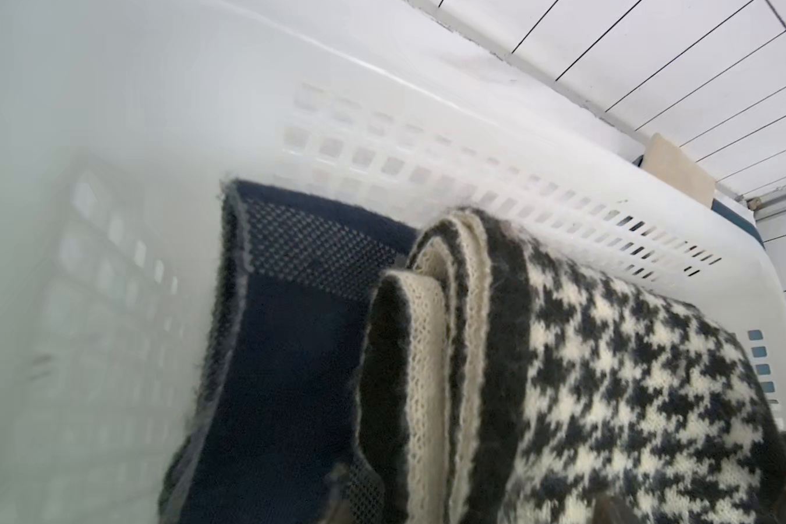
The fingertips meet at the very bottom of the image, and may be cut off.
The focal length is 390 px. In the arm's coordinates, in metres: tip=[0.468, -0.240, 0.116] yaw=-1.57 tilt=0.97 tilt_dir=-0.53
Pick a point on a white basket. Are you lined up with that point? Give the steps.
White basket: at (126, 84)
Spot straight below the gripper: (435, 505)
Error right in the image ≈ -0.079 m
Error up in the image ≈ 0.077 m
Image right, in the arm's axes = (cos(yaw), sin(yaw)) = (cos(-1.57), sin(-1.57)) = (0.001, -1.000)
Image up, in the arm's axes = (-sin(yaw), cos(yaw)) = (1.000, 0.001)
Move = error right · image right + error up · image up = -0.079 · (0.001, -1.000) + 0.077 · (1.000, 0.001) = (0.077, 0.079) m
Target = tip + move = (0.468, -0.240) + (0.077, 0.079) = (0.545, -0.161) m
Length of the move = √(0.077² + 0.079²) = 0.110 m
Lined up (within 0.02 m)? 0.110 ≥ 0.02, so no
